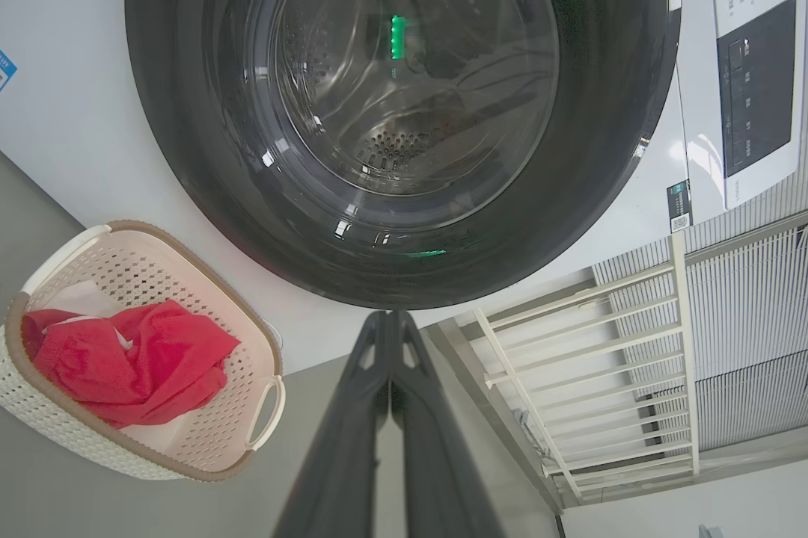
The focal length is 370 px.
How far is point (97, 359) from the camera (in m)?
0.334
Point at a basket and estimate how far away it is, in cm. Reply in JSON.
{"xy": [123, 255], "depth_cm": 43.3}
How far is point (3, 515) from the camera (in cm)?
30.6
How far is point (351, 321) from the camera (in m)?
0.533
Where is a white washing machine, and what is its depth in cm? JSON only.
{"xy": [409, 154], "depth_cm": 41.8}
